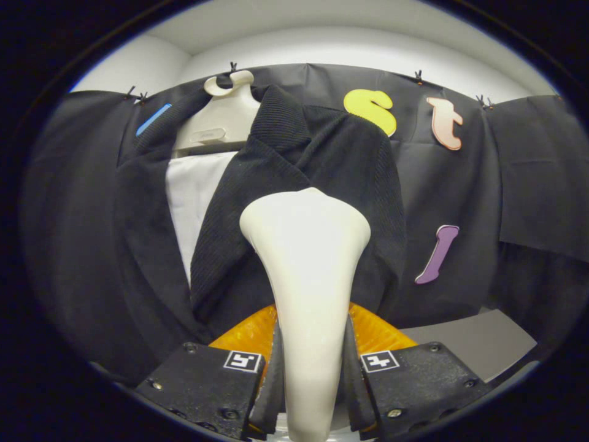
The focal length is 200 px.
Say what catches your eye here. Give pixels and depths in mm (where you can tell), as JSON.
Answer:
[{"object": "pale mannequin form", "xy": [221, 120], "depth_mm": 199}, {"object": "grey bench", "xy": [471, 343]}, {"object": "garment steamer", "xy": [306, 257], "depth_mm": 119}, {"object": "dark ribbed jacket", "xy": [299, 159], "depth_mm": 165}]

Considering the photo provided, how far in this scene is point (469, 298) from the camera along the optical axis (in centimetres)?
59.4

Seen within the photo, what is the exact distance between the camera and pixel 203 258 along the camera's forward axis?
0.156m

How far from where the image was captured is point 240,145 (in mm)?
199

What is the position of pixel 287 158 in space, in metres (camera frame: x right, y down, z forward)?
(-0.007, -0.061, 0.164)

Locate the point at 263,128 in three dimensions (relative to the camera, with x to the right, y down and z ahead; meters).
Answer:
(-0.030, -0.097, 0.165)

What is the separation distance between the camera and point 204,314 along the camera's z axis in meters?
0.172

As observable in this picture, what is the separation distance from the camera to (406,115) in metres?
0.543

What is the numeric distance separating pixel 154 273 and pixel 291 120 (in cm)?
22.7

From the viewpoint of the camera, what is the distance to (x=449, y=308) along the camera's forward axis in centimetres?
64.3

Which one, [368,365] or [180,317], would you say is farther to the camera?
[180,317]

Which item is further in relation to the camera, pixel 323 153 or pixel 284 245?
pixel 323 153

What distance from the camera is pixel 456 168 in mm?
549

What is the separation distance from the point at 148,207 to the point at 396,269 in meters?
0.263

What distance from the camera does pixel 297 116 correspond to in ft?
0.573

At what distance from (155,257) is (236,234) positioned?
4.40 inches

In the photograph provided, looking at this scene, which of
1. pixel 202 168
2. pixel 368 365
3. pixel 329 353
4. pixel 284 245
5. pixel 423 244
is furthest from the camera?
pixel 423 244

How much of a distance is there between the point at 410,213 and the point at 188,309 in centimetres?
65.7
